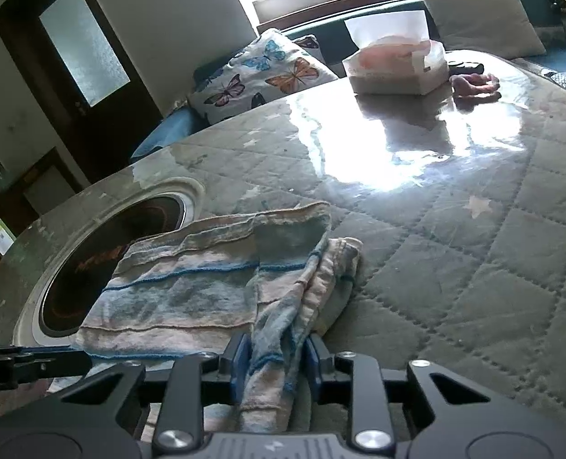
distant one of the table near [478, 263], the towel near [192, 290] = towel
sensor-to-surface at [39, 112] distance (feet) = 6.6
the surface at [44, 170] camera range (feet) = 6.8
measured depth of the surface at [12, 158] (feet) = 7.2
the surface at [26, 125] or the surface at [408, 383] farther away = surface at [26, 125]
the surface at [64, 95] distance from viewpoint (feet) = 7.0
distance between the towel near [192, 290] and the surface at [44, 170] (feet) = 8.6
